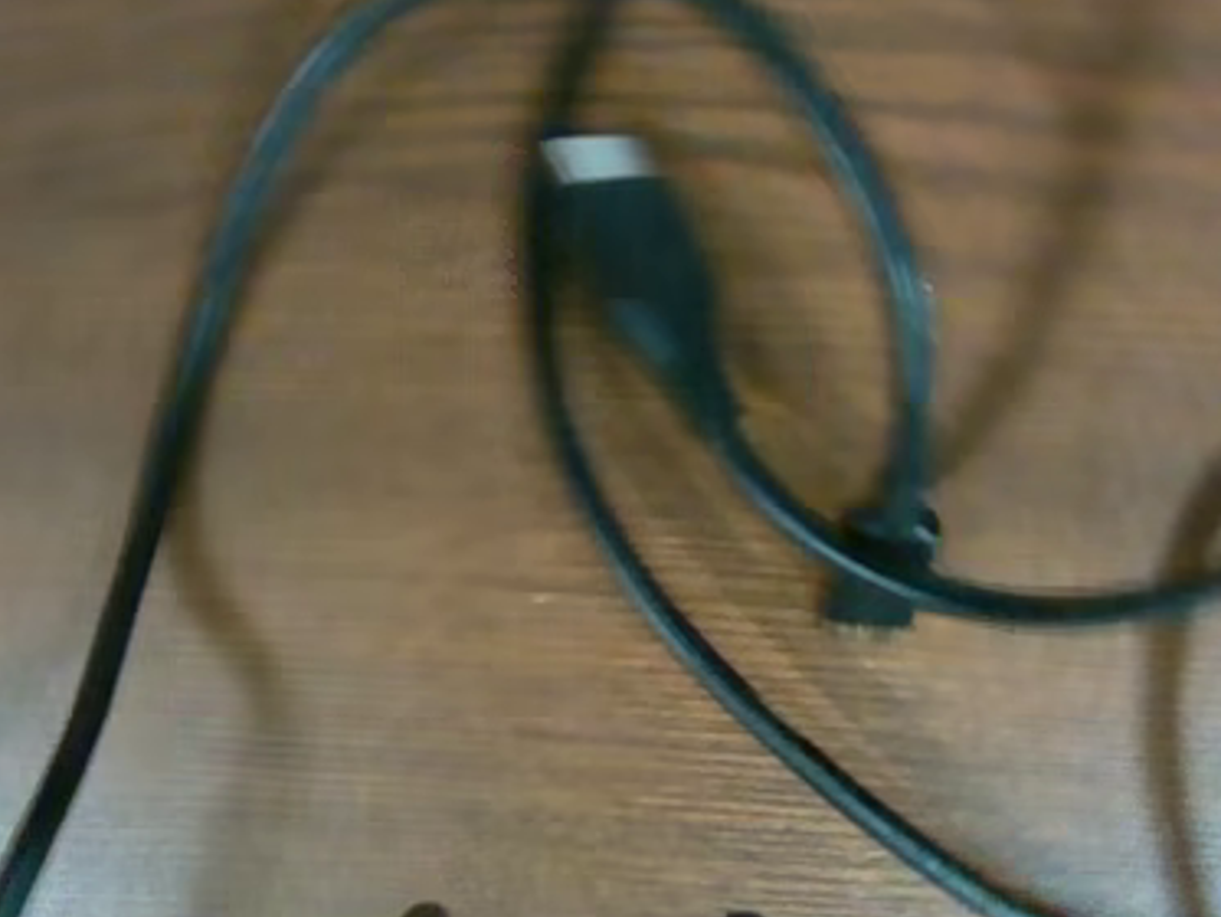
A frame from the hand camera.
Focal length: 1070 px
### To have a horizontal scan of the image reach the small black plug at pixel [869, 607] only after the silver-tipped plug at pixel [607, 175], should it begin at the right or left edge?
left

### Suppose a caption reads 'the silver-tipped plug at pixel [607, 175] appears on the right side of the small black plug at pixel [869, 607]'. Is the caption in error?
yes

